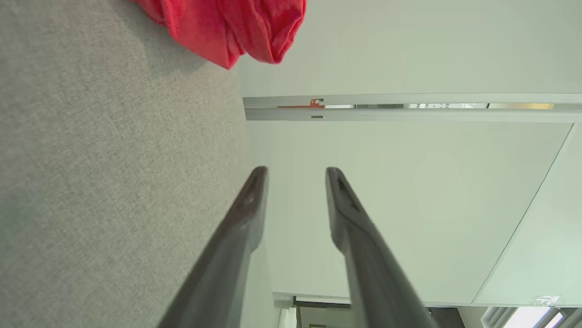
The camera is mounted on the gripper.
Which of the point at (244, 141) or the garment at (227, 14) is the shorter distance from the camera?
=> It looks like the garment at (227, 14) is nearer.
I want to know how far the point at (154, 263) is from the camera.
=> Estimated at 195 mm.
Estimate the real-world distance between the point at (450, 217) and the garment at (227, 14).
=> approx 1013 mm
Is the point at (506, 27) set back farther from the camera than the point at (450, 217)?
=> No.
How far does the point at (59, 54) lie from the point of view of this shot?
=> Roughly 120 mm from the viewpoint.
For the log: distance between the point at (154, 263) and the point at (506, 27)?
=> I get 827 mm.
